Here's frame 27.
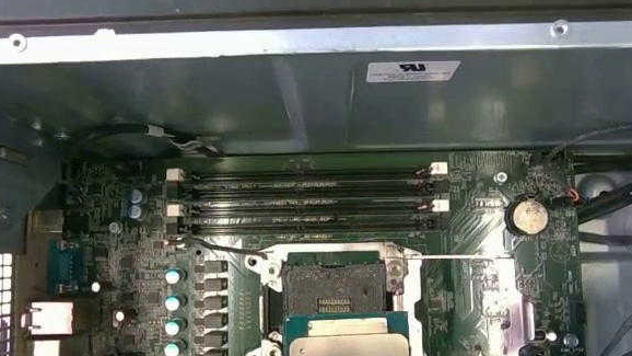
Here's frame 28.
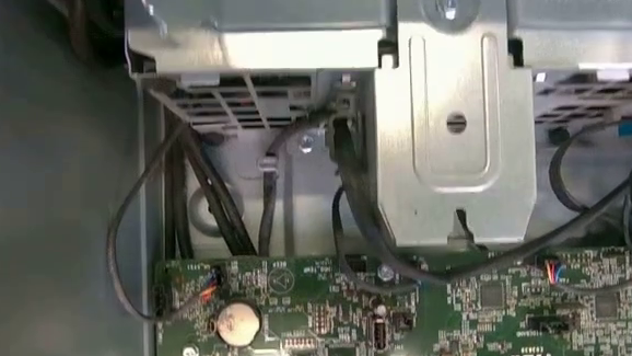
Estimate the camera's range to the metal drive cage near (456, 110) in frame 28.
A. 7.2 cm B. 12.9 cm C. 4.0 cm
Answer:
B. 12.9 cm
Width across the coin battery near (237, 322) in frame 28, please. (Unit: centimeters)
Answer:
2.0 cm
